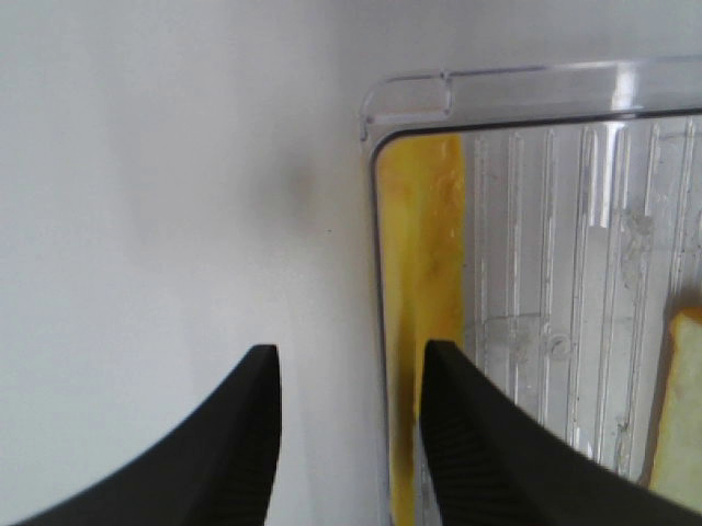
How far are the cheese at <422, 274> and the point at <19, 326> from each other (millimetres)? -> around 140 millimetres
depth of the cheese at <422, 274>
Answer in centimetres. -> around 17.3 centimetres
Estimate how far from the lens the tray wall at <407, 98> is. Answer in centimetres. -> around 16.9 centimetres
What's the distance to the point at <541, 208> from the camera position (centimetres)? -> around 18.1 centimetres
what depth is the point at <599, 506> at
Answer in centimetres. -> around 6.1 centimetres
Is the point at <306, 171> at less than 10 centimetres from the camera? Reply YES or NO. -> NO
